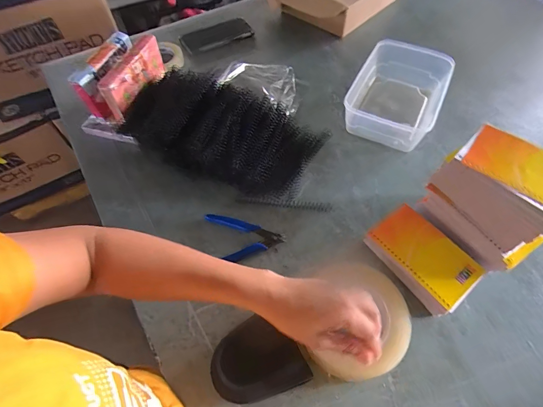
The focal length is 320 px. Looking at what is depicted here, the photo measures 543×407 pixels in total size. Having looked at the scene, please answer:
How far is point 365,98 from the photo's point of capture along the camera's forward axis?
66.4cm

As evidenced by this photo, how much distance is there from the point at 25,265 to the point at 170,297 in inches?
4.94

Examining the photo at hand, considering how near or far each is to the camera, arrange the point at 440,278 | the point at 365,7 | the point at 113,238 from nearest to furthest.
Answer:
the point at 113,238, the point at 440,278, the point at 365,7

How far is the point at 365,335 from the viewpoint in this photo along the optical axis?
0.959 feet

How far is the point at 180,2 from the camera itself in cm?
145.9

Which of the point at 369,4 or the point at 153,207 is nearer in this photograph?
the point at 153,207

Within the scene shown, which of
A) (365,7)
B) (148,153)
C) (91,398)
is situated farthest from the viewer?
(365,7)

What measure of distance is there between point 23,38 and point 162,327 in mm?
1233

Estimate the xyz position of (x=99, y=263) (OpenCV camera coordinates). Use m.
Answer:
(-0.171, 0.060, 0.330)

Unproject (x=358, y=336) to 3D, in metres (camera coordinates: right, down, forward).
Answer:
(0.081, 0.124, 0.293)

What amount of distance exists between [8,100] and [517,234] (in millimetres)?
1636

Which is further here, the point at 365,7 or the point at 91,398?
the point at 365,7

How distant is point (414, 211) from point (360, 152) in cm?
17.8

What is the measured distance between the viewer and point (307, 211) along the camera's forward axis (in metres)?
0.521

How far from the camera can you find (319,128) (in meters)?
0.614

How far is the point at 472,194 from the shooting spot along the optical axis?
1.261ft

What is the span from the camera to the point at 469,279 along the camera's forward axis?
39.4cm

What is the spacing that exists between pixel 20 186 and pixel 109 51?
118.7cm

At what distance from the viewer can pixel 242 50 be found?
798mm

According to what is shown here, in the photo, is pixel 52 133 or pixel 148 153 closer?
pixel 148 153

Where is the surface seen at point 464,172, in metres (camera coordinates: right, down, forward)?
(0.234, -0.037, 0.376)

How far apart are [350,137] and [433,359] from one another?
1.292 feet

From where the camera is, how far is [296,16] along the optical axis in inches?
31.01
